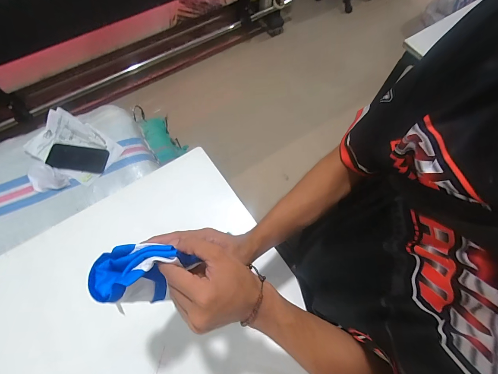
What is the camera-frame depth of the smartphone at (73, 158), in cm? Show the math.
Opposite edges: (48, 154), (107, 162)
True size across the line of sight ≈ 18.3 cm
Size in the image = √((107 - 48)² + (162 - 154)²) = 60 px
Focal length ≈ 250 px
Depth = focal length · true size / size in the image = 250 · 18.3 / 60 = 76.2 cm
